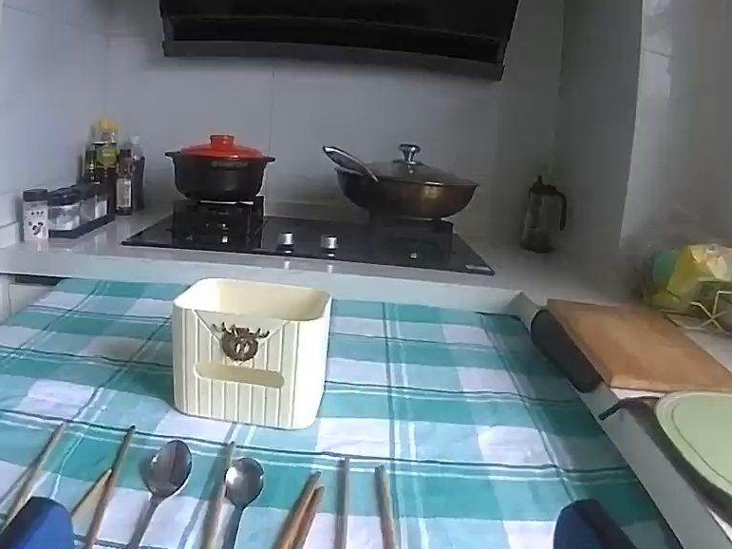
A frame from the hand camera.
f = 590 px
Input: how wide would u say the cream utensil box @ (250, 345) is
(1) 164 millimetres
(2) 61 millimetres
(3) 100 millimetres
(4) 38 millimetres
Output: 1
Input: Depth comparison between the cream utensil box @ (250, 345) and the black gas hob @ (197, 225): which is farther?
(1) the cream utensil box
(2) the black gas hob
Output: 2
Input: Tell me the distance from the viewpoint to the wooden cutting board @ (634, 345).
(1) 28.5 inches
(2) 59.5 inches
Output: 1
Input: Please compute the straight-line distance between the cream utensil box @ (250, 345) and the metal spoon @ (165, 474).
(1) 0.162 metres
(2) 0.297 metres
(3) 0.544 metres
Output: 1
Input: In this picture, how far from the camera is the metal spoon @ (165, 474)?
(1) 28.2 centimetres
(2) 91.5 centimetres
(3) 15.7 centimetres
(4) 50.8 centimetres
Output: 4
